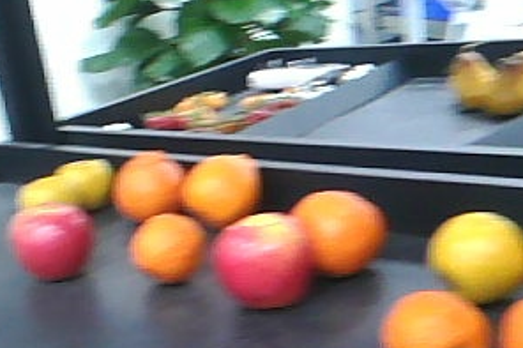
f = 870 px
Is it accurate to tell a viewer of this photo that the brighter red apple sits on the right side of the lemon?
No
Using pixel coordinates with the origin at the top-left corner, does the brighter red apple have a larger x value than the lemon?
No
